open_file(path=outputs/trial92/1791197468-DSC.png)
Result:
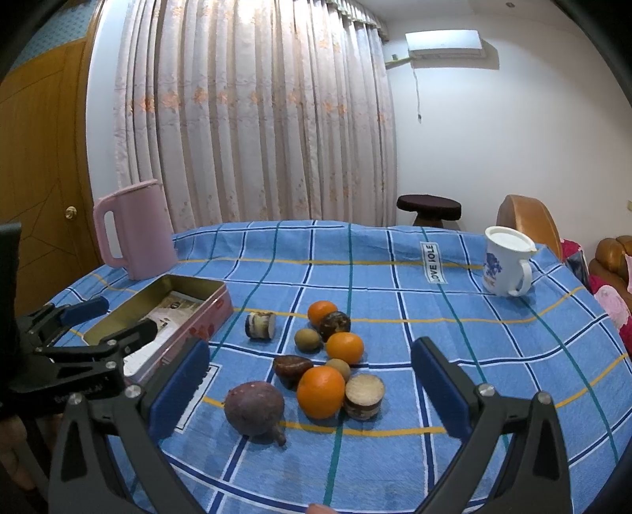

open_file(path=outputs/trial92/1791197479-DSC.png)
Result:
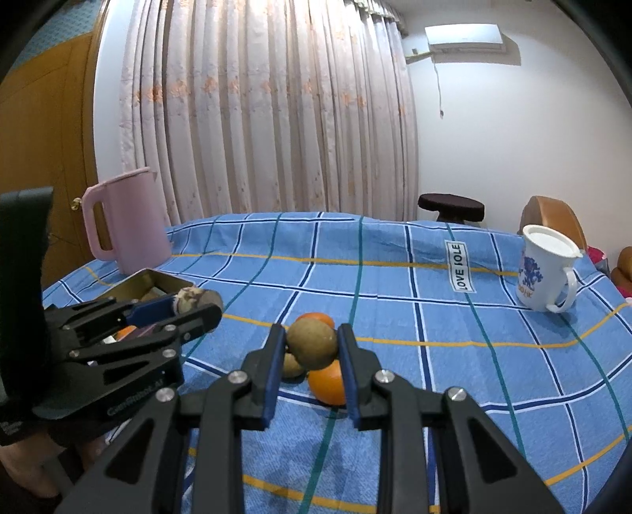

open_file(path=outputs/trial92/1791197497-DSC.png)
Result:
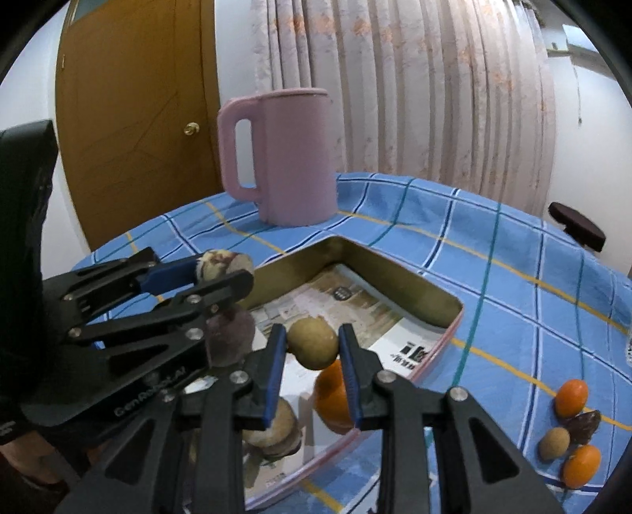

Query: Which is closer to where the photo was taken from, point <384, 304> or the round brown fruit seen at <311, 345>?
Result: The round brown fruit seen at <311, 345>.
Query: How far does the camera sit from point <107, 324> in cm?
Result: 7.4 cm.
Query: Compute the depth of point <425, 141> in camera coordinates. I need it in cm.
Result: 97.8 cm.
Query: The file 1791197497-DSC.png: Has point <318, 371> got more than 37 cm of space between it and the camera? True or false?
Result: False.
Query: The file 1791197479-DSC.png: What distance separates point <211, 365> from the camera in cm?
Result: 21.0 cm.
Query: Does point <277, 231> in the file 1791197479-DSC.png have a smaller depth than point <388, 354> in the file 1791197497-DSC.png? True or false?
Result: False.
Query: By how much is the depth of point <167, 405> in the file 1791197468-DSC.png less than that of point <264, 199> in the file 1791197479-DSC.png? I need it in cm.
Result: 127.2 cm.
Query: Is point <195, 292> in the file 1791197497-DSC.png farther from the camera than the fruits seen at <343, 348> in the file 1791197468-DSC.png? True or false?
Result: False.
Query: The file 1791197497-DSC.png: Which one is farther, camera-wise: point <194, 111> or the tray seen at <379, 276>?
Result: Point <194, 111>.
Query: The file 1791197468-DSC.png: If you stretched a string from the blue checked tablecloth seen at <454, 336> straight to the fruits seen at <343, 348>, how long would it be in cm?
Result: 14.7 cm.
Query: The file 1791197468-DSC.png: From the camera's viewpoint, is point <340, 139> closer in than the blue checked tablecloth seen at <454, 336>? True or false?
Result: False.
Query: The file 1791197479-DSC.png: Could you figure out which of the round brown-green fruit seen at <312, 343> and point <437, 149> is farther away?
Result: Point <437, 149>.
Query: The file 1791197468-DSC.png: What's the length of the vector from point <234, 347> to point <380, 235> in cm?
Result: 33.0 cm.
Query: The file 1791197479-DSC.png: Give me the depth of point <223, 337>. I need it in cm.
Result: 24.7 cm.
